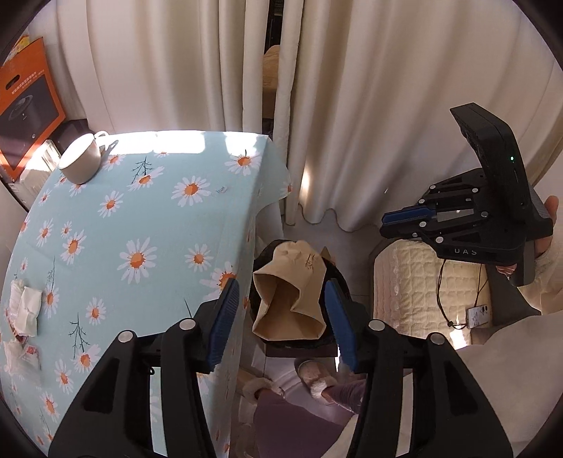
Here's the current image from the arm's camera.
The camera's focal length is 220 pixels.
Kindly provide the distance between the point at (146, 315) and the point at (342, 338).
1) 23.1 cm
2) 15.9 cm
1)
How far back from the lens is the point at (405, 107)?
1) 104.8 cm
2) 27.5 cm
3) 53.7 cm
3)
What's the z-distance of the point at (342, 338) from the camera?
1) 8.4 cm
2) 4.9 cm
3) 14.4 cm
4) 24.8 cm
1)
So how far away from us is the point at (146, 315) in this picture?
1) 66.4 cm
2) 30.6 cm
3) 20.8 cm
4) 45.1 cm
3)
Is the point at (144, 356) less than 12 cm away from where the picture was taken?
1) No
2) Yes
2)
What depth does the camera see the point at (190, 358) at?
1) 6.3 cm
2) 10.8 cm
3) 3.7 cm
1)
